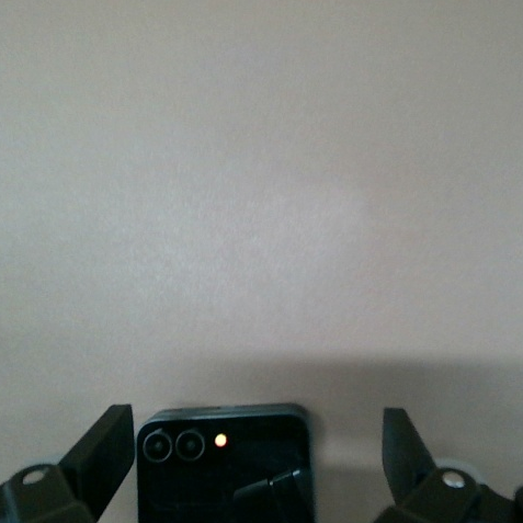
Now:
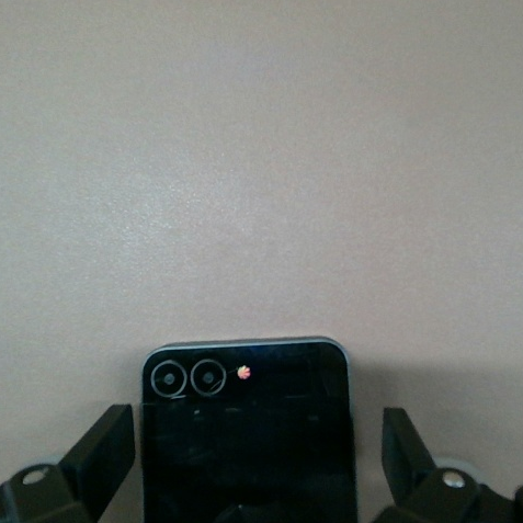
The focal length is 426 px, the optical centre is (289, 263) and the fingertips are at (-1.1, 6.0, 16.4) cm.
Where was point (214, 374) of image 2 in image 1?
[195, 442]
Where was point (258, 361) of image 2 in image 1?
[232, 430]
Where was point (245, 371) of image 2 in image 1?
[221, 438]
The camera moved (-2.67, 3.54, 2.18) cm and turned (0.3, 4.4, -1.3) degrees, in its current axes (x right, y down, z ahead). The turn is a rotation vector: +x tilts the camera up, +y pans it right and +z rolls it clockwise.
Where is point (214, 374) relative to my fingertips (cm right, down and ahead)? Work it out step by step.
In image 1: (195, 442)
Lens distortion: small
With the camera's turn undone = (195, 442) rotated by (-0.3, -4.4, 1.3) degrees = (156, 446)
Shift in y = 446 - 374 = 72 px
Pixels from centre = 446 - 263 = 183 px
Depth = (focal length · move down - pixels from centre · move ahead) / shift = (426 · 3.54 - 183 · 2.18) / 72 = (1508.04 - 398.94) / 72 = 1109.1 / 72 = 15.4 cm
Right of the camera = (x - centre x) · depth / focal length = (214 - 289) · 15.4 / 426 = -2.7 cm
Down from the camera = (y - centre y) · depth / focal length = (374 - 263) · 15.4 / 426 = 4.0 cm
Offset = (right, down, depth) - fingertips = (-2.7, 4.0, 15.4) - (-1.1, 6.0, 16.4) = (-1.6, -2.0, -1.0) cm
Is that point where the fingertips would close? no
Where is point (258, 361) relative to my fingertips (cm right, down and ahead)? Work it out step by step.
In image 1: (232, 430)
Lens distortion: small
With the camera's turn undone = (232, 430) rotated by (-0.3, -4.4, 1.3) degrees = (194, 433)
Shift in y = 433 - 361 = 72 px
Pixels from centre = 433 - 263 = 170 px
Depth = (focal length · move down - pixels from centre · move ahead) / shift = (426 · 3.54 - 170 · 2.18) / 72 = (1508.04 - 370.6) / 72 = 1137.44 / 72 = 15.8 cm
Right of the camera = (x - centre x) · depth / focal length = (258 - 289) · 15.8 / 426 = -1.1 cm
Down from the camera = (y - centre y) · depth / focal length = (361 - 263) · 15.8 / 426 = 3.6 cm
Offset = (right, down, depth) - fingertips = (-1.1, 3.6, 15.8) - (-1.1, 6.0, 16.4) = (0.0, -2.4, -0.6) cm
Is that point where the fingertips would close? no
